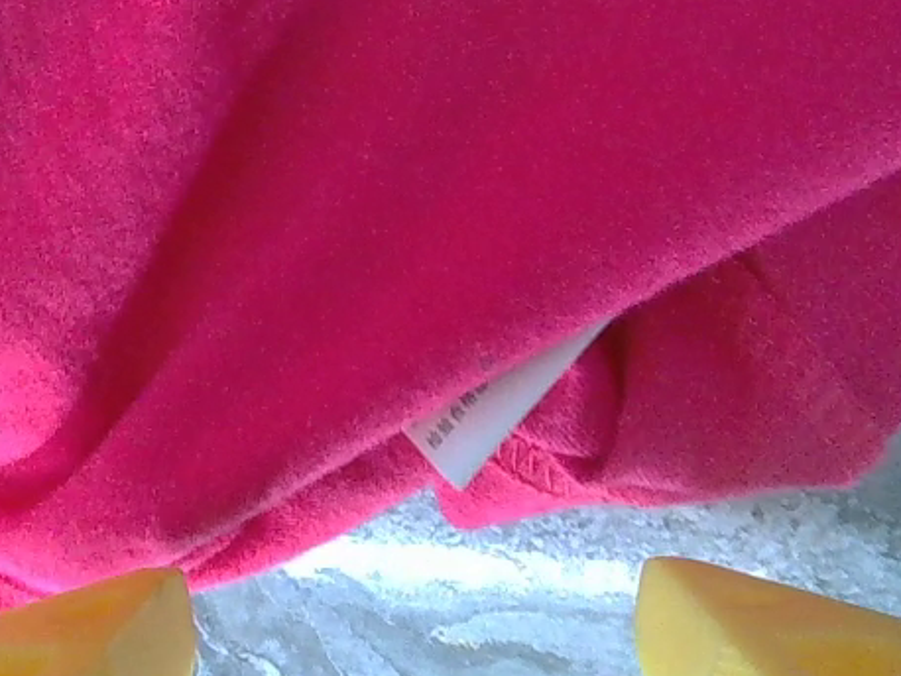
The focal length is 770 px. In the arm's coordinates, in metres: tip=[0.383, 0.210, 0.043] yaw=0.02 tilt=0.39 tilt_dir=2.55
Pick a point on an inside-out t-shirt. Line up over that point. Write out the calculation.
Inside-out t-shirt: pixel (364, 134)
Spot straight below the gripper: (455, 525)
Error right in the image ≈ -0.010 m
Error up in the image ≈ 0.055 m
Image right, in the arm's axes = (cos(yaw), sin(yaw)) = (cos(0.02), sin(0.02)) = (1.000, 0.020)
Image up, in the arm's axes = (-sin(yaw), cos(yaw)) = (-0.020, 1.000)
Move = error right × image right + error up × image up = -0.010 × (1.000, 0.020) + 0.055 × (-0.020, 1.000) = (-0.011, 0.055) m
Goal = tip + move = (0.383, 0.210) + (-0.011, 0.055) = (0.372, 0.265) m
Distance to move = √((-0.011)² + 0.055²) = 0.056 m
Already lined up (within 0.02 m)? 0.056 ≥ 0.02, so no
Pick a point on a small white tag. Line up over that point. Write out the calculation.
Small white tag: pixel (492, 417)
Spot straight below the gripper: (455, 525)
Error right in the image ≈ 0.007 m
Error up in the image ≈ 0.021 m
Image right, in the arm's axes = (cos(yaw), sin(yaw)) = (cos(0.02), sin(0.02)) = (1.000, 0.020)
Image up, in the arm's axes = (-sin(yaw), cos(yaw)) = (-0.020, 1.000)
Move = error right × image right + error up × image up = 0.007 × (1.000, 0.020) + 0.021 × (-0.020, 1.000) = (0.007, 0.021) m
Goal = tip + move = (0.383, 0.210) + (0.007, 0.021) = (0.390, 0.231) m
Distance to move = √(0.007² + 0.021²) = 0.022 m
Already lined up (within 0.02 m)? 0.022 ≥ 0.02, so no
